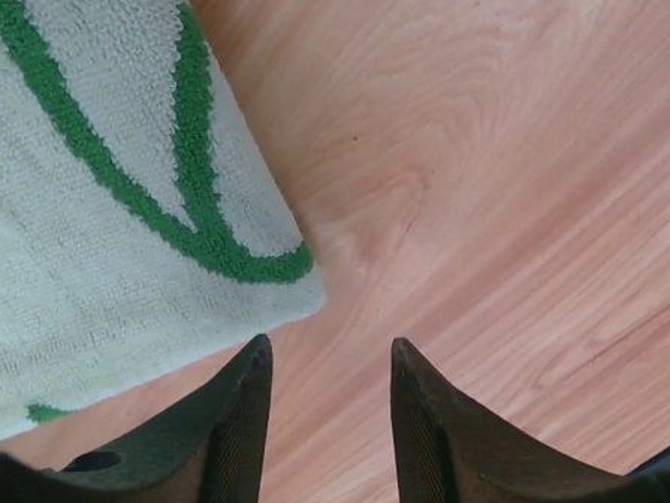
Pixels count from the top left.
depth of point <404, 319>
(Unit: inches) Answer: 7.2 in
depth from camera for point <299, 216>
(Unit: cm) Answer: 15.9 cm
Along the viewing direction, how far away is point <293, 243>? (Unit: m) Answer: 0.149 m
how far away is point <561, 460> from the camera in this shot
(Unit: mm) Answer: 78 mm
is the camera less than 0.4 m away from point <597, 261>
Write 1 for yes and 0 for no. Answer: 1
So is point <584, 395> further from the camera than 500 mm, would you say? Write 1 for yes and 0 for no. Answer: 0
